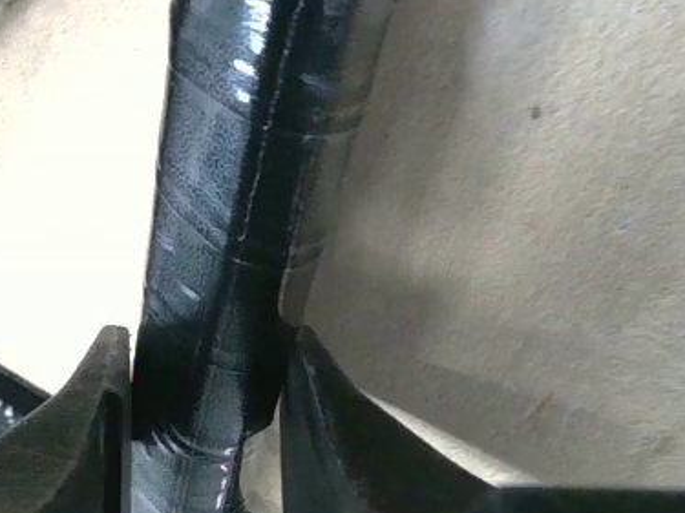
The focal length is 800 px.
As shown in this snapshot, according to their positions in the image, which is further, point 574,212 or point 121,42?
point 121,42

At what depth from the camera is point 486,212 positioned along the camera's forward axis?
0.12 metres

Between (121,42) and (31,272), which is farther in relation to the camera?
(31,272)

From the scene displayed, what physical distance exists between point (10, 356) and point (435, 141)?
153 mm

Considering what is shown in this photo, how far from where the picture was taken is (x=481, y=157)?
0.382 feet

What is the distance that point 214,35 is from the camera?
0.329ft

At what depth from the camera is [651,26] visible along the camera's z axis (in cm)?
9.8

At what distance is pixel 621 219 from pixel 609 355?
0.86 inches

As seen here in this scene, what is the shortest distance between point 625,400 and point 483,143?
0.04 m

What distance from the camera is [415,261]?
0.13 meters

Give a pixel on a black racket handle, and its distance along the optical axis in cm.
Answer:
(236, 84), 10.2 cm

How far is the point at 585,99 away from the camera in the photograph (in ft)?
0.35

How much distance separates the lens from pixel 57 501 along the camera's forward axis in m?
0.07

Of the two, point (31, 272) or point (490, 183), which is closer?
point (490, 183)

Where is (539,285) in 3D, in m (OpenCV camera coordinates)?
(0.028, 0.004, 0.122)

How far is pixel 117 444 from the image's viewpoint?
0.09 meters

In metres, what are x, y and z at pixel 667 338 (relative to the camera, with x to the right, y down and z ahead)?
(0.044, 0.011, 0.116)

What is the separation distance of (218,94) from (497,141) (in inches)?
1.54
